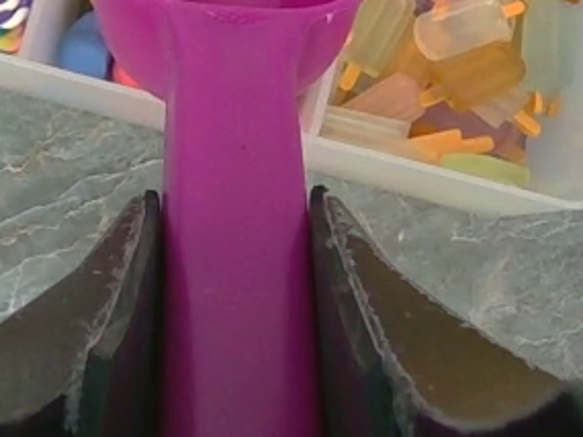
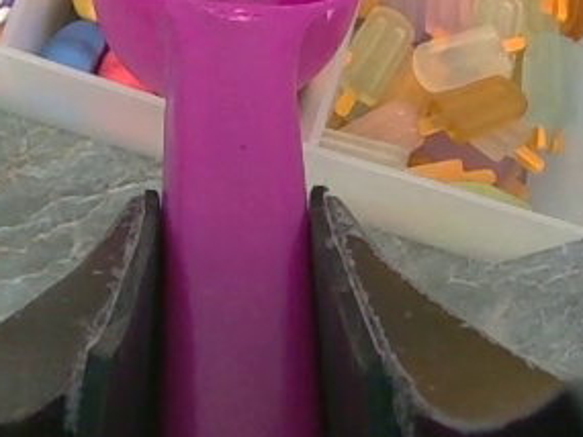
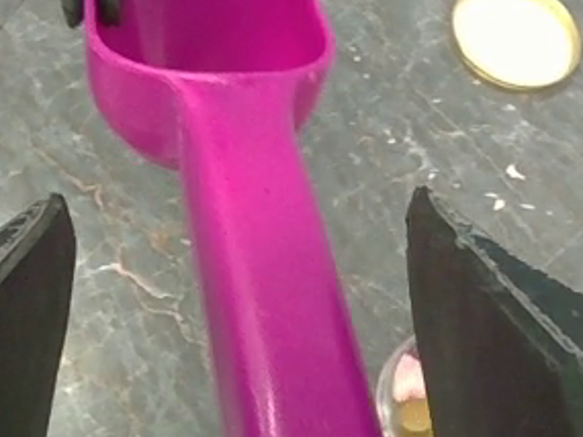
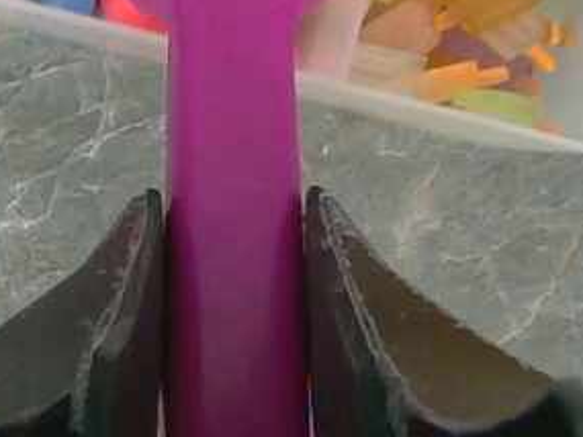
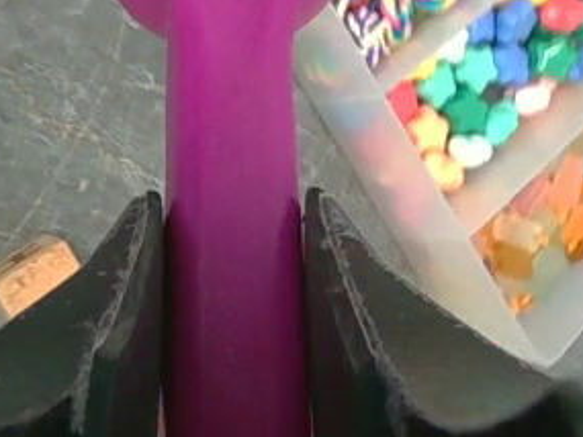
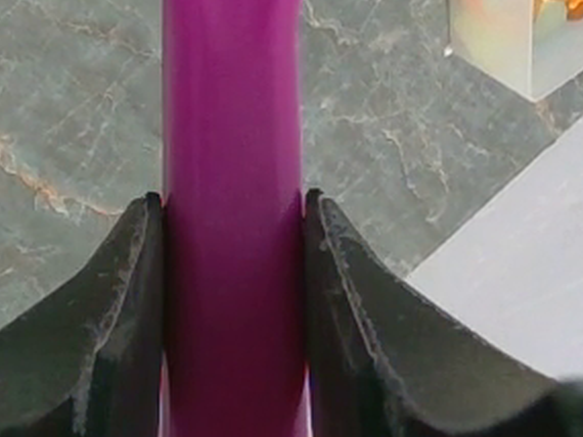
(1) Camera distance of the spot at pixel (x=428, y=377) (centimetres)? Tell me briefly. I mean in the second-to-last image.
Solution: The spot at pixel (x=428, y=377) sits about 8.0 cm away.
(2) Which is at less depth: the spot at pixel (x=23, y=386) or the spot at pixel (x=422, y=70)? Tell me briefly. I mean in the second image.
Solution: The spot at pixel (x=23, y=386), by the look of it.
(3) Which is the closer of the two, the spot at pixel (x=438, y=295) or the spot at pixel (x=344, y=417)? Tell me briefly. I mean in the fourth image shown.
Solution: the spot at pixel (x=344, y=417)
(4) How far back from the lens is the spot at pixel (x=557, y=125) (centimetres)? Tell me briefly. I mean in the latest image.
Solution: 59.5 cm.
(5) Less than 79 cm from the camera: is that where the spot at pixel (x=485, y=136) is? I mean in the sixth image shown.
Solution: yes
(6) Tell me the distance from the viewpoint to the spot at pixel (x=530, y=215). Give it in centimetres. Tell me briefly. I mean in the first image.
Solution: Looks like 27.6 cm.
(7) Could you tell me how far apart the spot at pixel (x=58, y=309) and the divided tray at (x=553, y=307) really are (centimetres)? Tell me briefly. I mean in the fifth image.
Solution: approx 36.2 cm
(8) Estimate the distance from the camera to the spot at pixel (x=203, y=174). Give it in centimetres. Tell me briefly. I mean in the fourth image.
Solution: The depth is 14.4 cm.
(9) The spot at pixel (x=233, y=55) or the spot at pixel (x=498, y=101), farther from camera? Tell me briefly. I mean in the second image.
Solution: The spot at pixel (x=498, y=101) is more distant.
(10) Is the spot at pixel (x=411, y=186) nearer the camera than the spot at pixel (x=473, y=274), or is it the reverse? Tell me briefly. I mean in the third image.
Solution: It's the spot at pixel (x=473, y=274).
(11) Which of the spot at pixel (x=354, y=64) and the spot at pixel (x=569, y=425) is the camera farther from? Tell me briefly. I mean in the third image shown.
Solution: The more distant is the spot at pixel (x=354, y=64).
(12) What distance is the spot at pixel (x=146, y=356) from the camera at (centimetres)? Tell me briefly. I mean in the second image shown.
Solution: About 10.7 cm from the camera.
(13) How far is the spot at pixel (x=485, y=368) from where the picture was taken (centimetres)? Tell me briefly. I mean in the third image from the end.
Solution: Maybe 8.2 cm.
